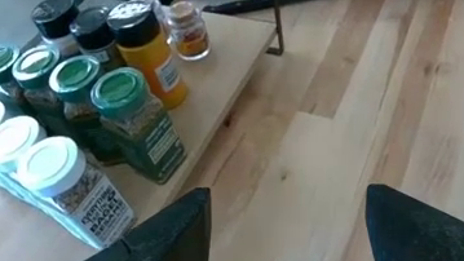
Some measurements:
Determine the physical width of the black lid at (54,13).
Around 3.8 centimeters.
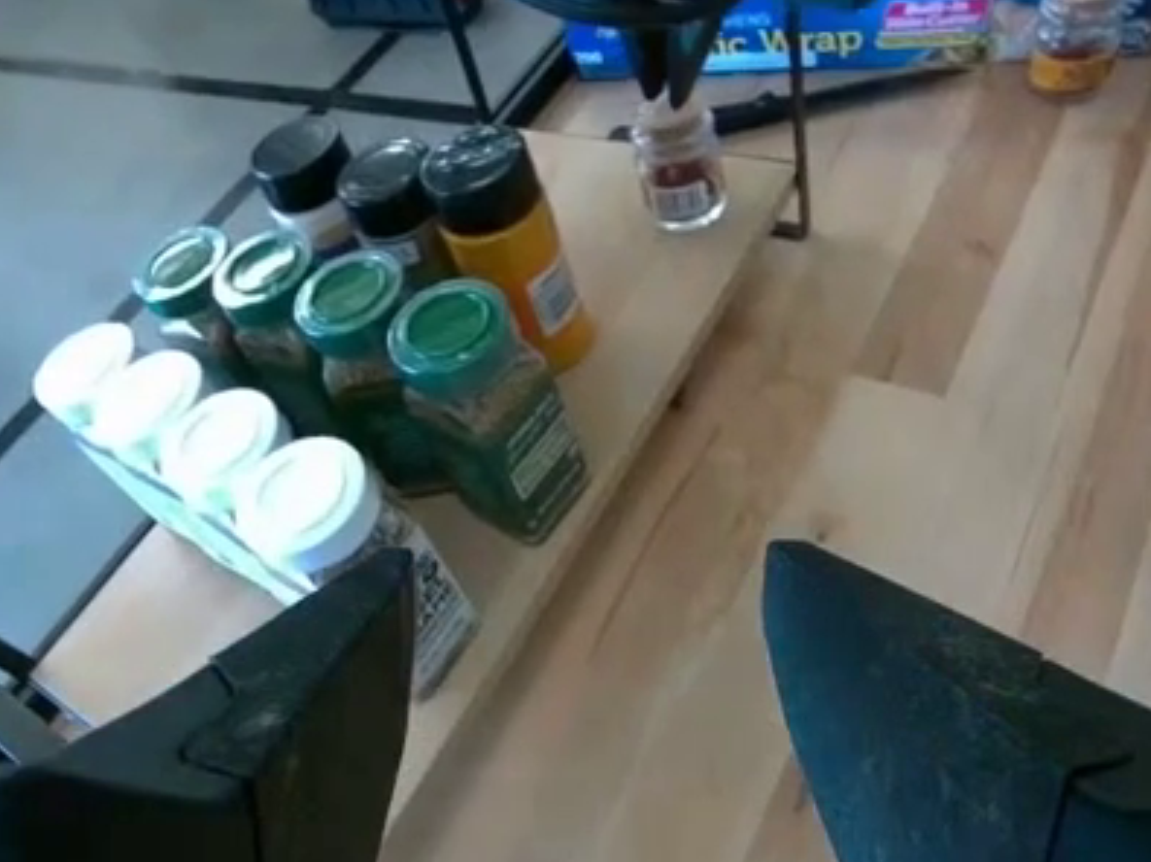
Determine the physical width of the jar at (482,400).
Around 4.7 centimeters.
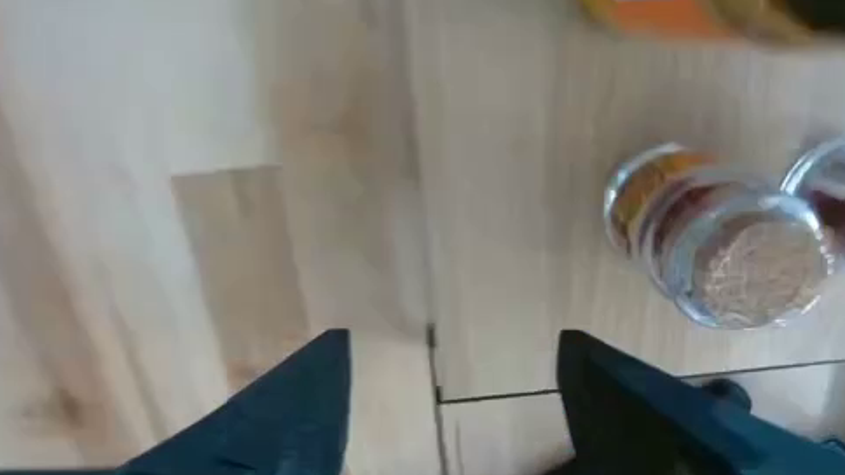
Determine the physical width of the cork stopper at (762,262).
Around 3.3 centimeters.
